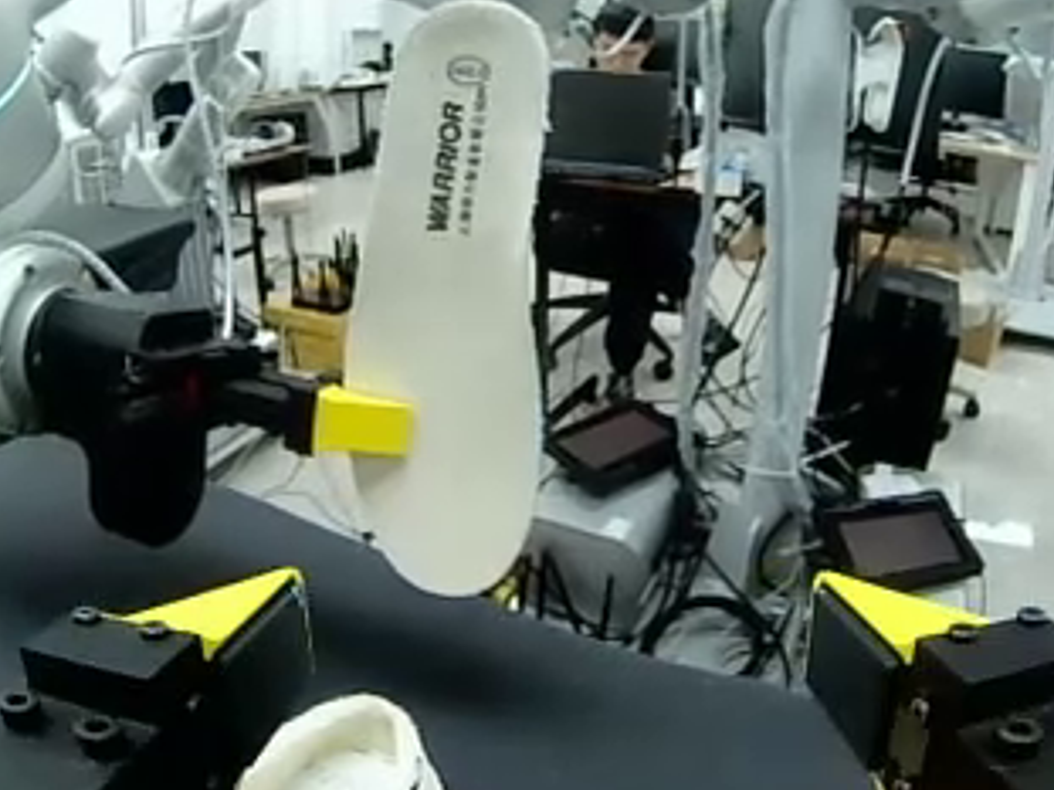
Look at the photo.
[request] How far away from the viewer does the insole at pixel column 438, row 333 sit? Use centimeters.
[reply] about 28.5 centimeters
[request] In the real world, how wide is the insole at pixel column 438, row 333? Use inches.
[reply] about 2.8 inches
